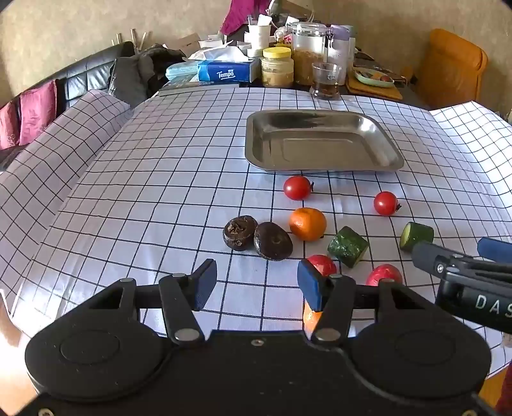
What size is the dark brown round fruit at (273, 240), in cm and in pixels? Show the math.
Physical size: about 4.0 cm
Edge pixels: (273, 223), (273, 260)
Apparent size = 260 - 223 = 37 px
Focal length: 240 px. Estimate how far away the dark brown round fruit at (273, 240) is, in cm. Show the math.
Depth = focal length * physical size / apparent size = 240 * 4.0 / 37 = 25.9 cm
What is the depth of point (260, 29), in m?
0.557
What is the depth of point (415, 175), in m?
0.356
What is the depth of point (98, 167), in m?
0.402
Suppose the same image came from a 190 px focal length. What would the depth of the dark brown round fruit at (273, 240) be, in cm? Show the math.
Depth = focal length * physical size / apparent size = 190 * 4.0 / 37 = 20.5 cm
